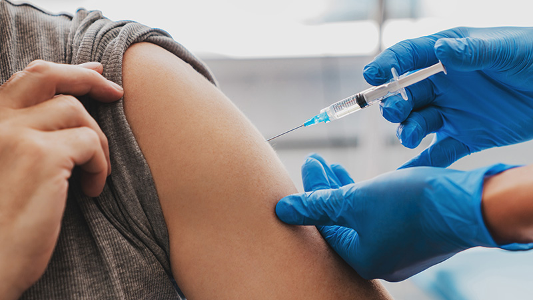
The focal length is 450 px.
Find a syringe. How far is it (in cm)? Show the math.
Pixel: (370, 96)
Edges: (266, 140), (442, 65)
Size in pixels = √((442 - 266)² + (140 - 65)²) = 191 px
True size ≈ 12.5 cm
Distance = focal length · true size / size in pixels = 450 · 12.5 / 191 = 29.5 cm
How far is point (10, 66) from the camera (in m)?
0.245
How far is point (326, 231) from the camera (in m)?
0.280
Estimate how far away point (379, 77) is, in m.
0.293
